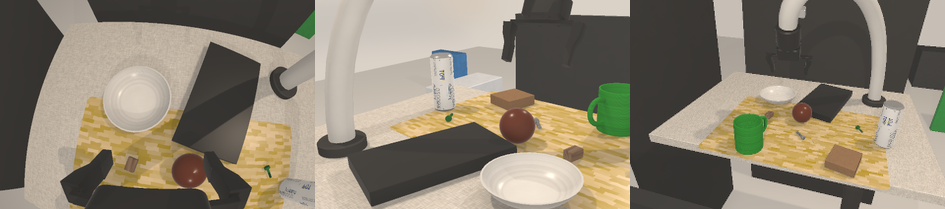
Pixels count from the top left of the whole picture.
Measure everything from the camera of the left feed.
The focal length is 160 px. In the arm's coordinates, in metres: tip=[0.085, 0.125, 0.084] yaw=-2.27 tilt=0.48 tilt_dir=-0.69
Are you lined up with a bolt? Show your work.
Bolt: at (268, 170)
Spot straight below the gripper: (162, 154)
Error right in the picture ≈ 0.235 m
Error up in the picture ≈ -0.053 m
Picture right, in the arm's axes = (cos(yaw), sin(yaw)) = (cos(-2.27), sin(-2.27)) = (-0.644, -0.765)
Picture up, in the arm's axes = (-sin(yaw), cos(yaw)) = (0.765, -0.644)
Move = error right × picture right + error up × picture up = 0.235 × (-0.644, -0.765) + (-0.053) × (0.765, -0.644) = (-0.192, -0.146) m
New position = tip + move = (0.085, 0.125) + (-0.192, -0.146) = (-0.107, -0.021) m
Length of the move = √((-0.192)² + (-0.146)²) = 0.241 m
Lined up (within 0.02 m)? 0.241 ≥ 0.02, so no
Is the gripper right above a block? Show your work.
Block: at (131, 164)
Spot straight below the gripper: (162, 154)
Error right in the picture ≈ -0.059 m
Error up in the picture ≈ -0.023 m
Picture right, in the arm's axes = (cos(yaw), sin(yaw)) = (cos(-2.27), sin(-2.27)) = (-0.644, -0.765)
Picture up, in the arm's axes = (-sin(yaw), cos(yaw)) = (0.765, -0.644)
Move = error right × picture right + error up × picture up = -0.059 × (-0.644, -0.765) + (-0.023) × (0.765, -0.644) = (0.020, 0.060) m
New position = tip + move = (0.085, 0.125) + (0.020, 0.060) = (0.105, 0.185) m
Length of the move = √(0.020² + 0.060²) = 0.063 m
Lined up (within 0.02 m)? 0.063 ≥ 0.02, so no
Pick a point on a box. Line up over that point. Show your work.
Box: at (220, 104)
Spot straight below the gripper: (162, 154)
Error right in the picture ≈ 0.118 m
Error up in the picture ≈ 0.098 m
Picture right, in the arm's axes = (cos(yaw), sin(yaw)) = (cos(-2.27), sin(-2.27)) = (-0.644, -0.765)
Picture up, in the arm's axes = (-sin(yaw), cos(yaw)) = (0.765, -0.644)
Move = error right × picture right + error up × picture up = 0.118 × (-0.644, -0.765) + 0.098 × (0.765, -0.644) = (-0.001, -0.153) m
New position = tip + move = (0.085, 0.125) + (-0.001, -0.153) = (0.084, -0.028) m
Length of the move = √((-0.001)² + (-0.153)²) = 0.153 m
Lined up already (within 0.02 m)? 0.153 ≥ 0.02, so no
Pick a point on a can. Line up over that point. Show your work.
Can: at (306, 192)
Spot straight below the gripper: (162, 154)
Error right in the picture ≈ 0.277 m
Error up in the picture ≈ -0.100 m
Picture right, in the arm's axes = (cos(yaw), sin(yaw)) = (cos(-2.27), sin(-2.27)) = (-0.644, -0.765)
Picture up, in the arm's axes = (-sin(yaw), cos(yaw)) = (0.765, -0.644)
Move = error right × picture right + error up × picture up = 0.277 × (-0.644, -0.765) + (-0.100) × (0.765, -0.644) = (-0.255, -0.148) m
New position = tip + move = (0.085, 0.125) + (-0.255, -0.148) = (-0.170, -0.023) m
Length of the move = √((-0.255)² + (-0.148)²) = 0.295 m
Lined up already (within 0.02 m)? 0.295 ≥ 0.02, so no
